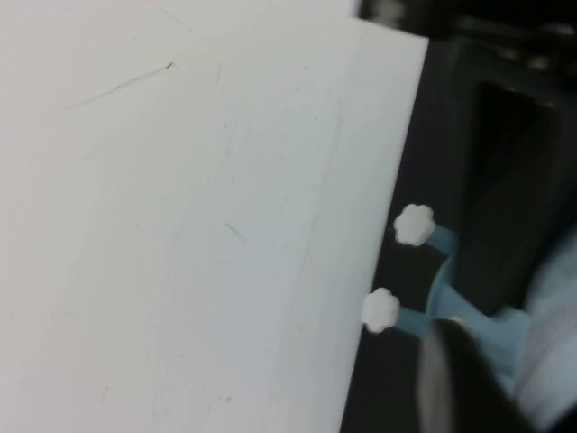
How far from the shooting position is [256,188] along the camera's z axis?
1.667ft

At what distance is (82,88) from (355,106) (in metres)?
0.296

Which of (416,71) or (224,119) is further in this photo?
(416,71)

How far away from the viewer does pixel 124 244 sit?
424mm

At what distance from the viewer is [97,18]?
415 mm

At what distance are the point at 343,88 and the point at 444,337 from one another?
0.511 metres

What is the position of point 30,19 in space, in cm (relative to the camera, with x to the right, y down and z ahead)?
(-18.1, -14.1, 38.5)

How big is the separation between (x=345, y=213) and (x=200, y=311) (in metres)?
0.199

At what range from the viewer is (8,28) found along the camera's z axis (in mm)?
375

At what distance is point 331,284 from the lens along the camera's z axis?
56.5 cm

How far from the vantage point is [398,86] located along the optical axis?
2.124 feet

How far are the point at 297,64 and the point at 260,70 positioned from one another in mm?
49

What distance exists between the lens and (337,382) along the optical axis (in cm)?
56.6

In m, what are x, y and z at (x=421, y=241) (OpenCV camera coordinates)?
(0.101, 0.015, 0.423)

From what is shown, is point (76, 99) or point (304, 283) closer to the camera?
point (76, 99)

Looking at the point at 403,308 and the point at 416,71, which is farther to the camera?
the point at 416,71

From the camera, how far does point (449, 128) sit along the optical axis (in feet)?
2.034

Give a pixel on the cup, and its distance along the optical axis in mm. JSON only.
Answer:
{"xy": [552, 338], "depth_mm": 110}
